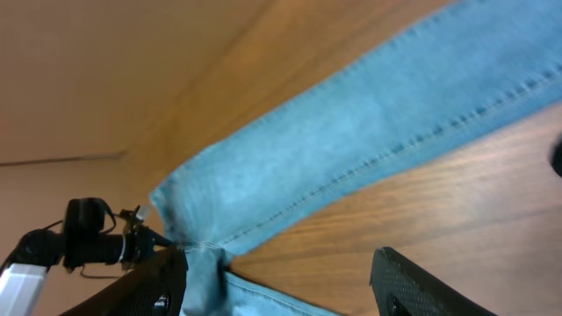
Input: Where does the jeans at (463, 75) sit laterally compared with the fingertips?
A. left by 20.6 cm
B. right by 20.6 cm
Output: B. right by 20.6 cm
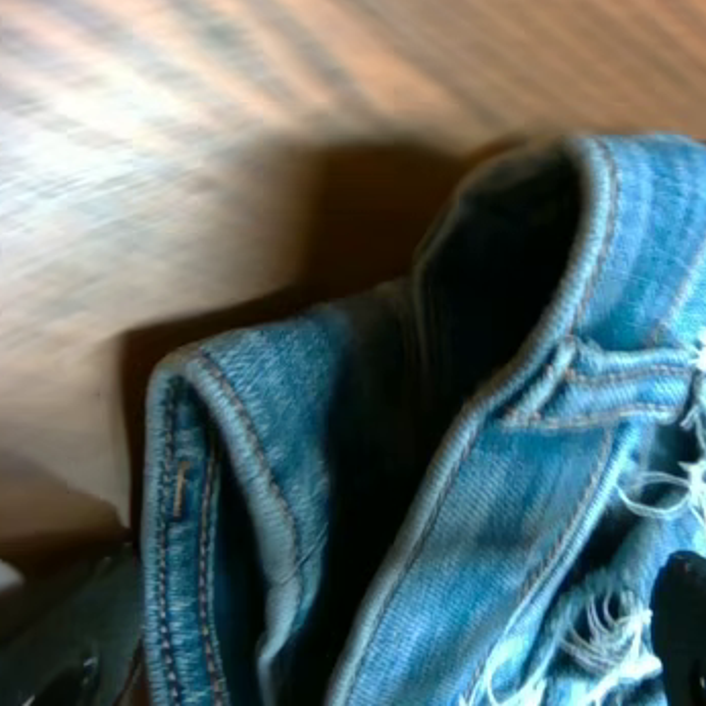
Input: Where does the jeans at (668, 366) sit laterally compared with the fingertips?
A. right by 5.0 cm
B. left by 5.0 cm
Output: A. right by 5.0 cm
